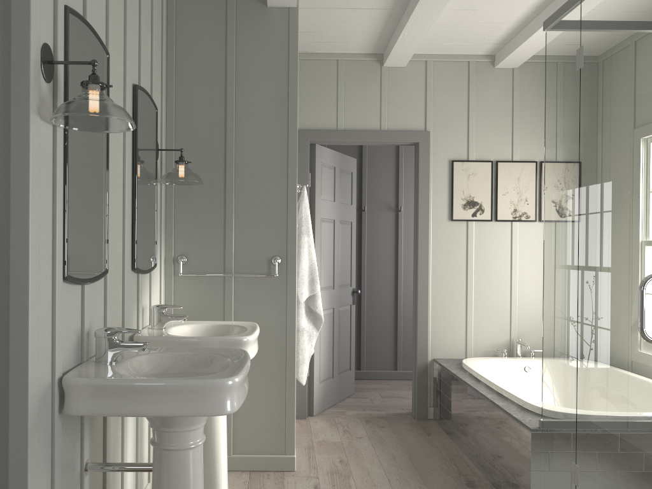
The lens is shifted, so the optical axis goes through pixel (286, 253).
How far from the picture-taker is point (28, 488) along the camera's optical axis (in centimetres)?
149

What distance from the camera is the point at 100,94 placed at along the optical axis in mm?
1570

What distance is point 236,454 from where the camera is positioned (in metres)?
3.27

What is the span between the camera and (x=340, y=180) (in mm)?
4740

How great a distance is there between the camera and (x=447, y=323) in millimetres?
4299

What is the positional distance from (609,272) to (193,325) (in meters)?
1.90

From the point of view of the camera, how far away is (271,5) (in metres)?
3.23

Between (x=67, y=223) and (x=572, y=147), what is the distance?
6.59 feet

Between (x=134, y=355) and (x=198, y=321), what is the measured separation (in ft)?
3.13

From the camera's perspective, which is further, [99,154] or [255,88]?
[255,88]

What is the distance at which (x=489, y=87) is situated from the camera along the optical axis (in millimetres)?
4292

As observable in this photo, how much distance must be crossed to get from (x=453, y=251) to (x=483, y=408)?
140cm

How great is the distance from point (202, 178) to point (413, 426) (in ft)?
7.79

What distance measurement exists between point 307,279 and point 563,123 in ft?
5.21

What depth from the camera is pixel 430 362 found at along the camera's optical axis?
14.1ft

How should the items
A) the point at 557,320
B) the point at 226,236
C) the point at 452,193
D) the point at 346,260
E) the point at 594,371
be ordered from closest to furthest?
1. the point at 594,371
2. the point at 557,320
3. the point at 226,236
4. the point at 452,193
5. the point at 346,260

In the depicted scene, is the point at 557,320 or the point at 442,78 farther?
the point at 442,78

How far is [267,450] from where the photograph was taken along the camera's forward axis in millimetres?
3270

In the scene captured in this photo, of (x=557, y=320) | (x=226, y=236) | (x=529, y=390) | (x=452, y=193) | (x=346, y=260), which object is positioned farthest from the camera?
(x=346, y=260)

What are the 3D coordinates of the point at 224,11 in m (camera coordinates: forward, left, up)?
(3.25, 0.36, 1.40)

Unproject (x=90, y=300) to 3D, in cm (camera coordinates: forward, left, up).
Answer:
(198, 69, -17)

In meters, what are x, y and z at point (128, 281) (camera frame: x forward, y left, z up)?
(2.48, 0.69, -0.13)

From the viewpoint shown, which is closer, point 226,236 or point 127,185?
point 127,185
